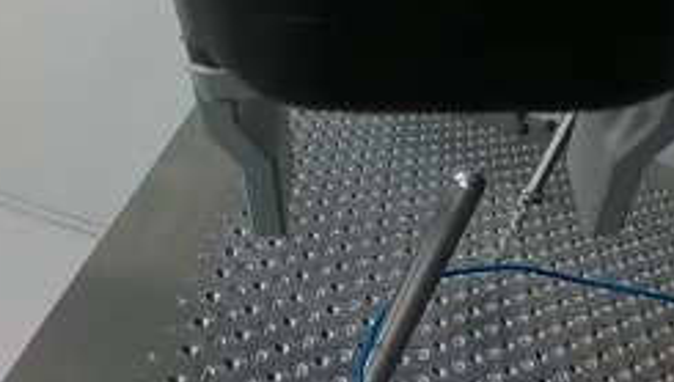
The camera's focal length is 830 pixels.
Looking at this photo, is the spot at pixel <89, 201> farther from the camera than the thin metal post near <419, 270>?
yes
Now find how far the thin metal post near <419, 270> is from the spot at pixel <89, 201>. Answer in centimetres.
123.0 cm
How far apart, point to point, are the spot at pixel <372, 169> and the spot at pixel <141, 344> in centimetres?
24.6 cm
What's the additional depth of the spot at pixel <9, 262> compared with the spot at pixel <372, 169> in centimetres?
75.8 cm
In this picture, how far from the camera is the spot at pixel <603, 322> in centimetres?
51.0 cm
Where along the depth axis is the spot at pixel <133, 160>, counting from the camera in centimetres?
137.2 cm
